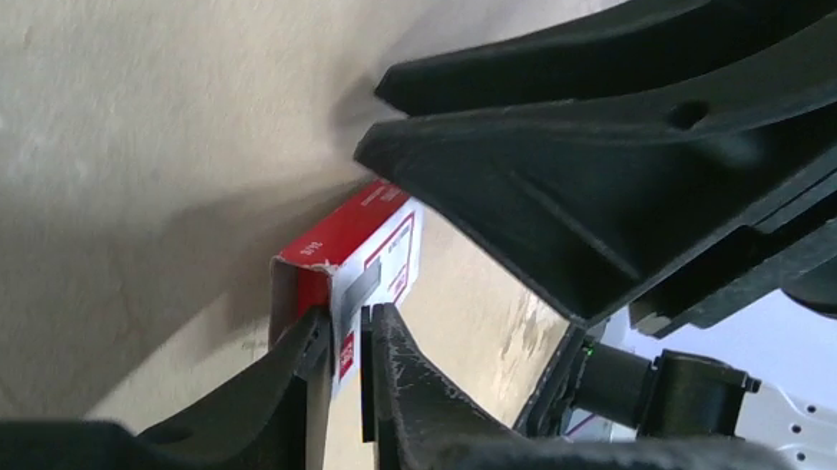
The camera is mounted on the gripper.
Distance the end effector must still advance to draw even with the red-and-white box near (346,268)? Approx. 0.006 m.
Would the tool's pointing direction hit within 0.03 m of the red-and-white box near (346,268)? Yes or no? Yes.
